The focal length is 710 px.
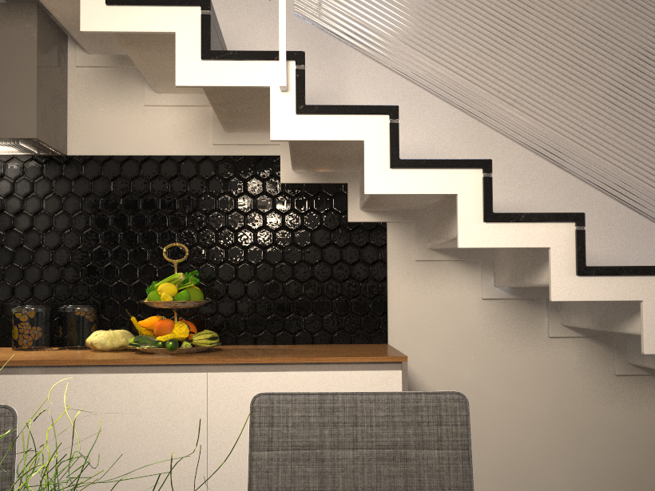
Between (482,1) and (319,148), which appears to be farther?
(319,148)

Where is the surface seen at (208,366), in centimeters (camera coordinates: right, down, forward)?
(-42, 43, 247)

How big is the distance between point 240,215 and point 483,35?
133cm

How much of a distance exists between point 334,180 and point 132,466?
1.43 m

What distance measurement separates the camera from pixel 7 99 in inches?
108

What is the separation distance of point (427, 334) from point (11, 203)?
1884mm

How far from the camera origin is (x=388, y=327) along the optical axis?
3.09 m

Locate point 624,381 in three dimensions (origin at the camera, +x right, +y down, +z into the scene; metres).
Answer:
(1.32, 0.60, 3.11)

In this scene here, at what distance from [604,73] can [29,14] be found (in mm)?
2116

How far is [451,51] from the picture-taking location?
2.20 m

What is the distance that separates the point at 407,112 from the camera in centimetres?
316

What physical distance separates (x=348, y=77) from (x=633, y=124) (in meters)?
1.33

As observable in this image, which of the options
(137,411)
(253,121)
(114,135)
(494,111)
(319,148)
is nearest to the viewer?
(494,111)

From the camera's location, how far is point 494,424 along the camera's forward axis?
3.08 meters

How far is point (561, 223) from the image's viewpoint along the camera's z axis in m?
2.23

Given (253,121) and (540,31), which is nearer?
(540,31)

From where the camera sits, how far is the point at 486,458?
3.06 m

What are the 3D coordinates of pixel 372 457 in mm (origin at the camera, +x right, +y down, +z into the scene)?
(87, 408, 1348)

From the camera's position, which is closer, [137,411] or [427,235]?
[137,411]

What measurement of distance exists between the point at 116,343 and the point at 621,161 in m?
1.92

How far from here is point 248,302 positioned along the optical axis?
3.06 metres

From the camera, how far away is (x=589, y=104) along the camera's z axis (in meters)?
2.21

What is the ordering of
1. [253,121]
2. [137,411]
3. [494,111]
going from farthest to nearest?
1. [253,121]
2. [137,411]
3. [494,111]
